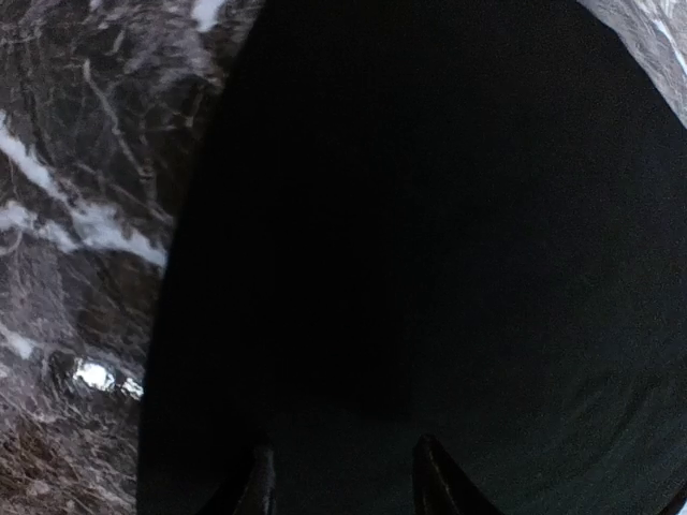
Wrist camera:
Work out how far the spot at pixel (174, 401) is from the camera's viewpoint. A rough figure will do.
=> That's 8 centimetres.
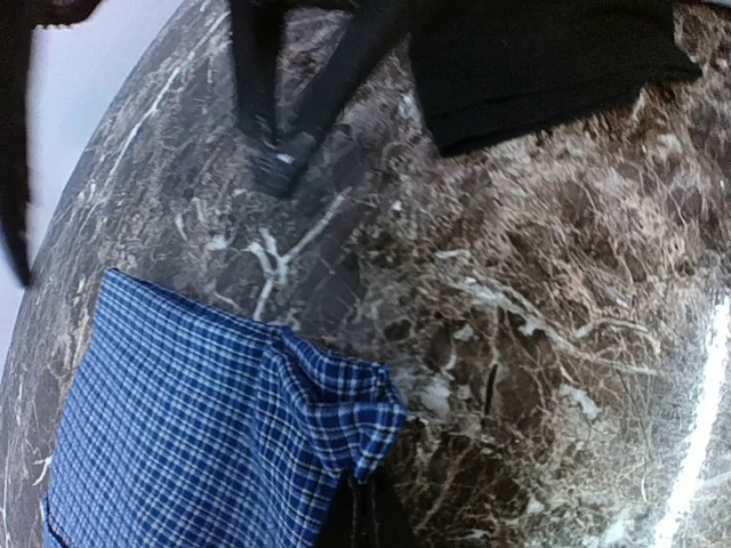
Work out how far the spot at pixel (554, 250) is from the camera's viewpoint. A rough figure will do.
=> That's 13 centimetres.
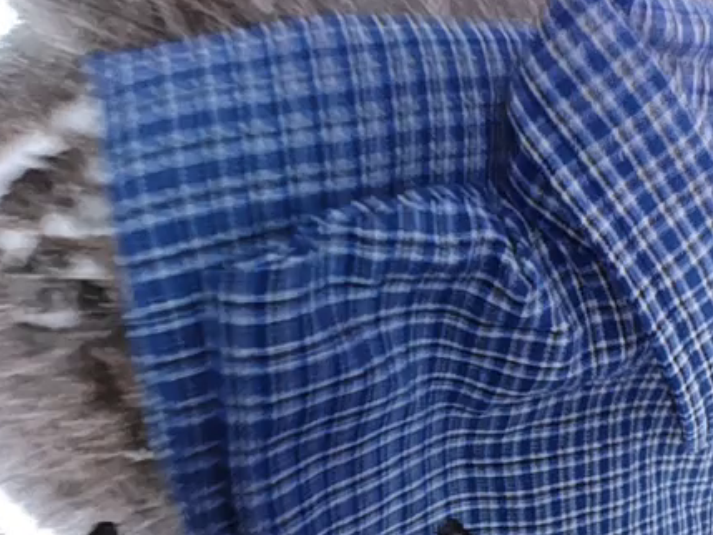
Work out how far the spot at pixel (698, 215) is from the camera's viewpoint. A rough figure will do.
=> That's 10 centimetres.
